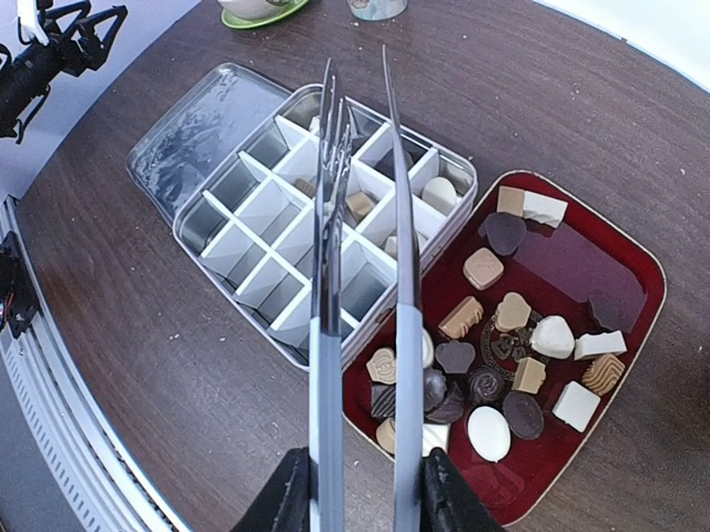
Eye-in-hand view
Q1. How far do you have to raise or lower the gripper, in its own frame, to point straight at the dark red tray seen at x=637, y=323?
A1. 5.1 cm down

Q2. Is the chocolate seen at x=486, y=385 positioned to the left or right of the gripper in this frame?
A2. right

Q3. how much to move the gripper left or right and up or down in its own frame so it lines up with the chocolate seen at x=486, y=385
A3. 8.2 cm right, 8.1 cm down

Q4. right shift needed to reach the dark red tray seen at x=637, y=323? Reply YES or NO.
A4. YES

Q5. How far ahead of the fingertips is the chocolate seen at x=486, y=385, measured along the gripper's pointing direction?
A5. 11.9 cm

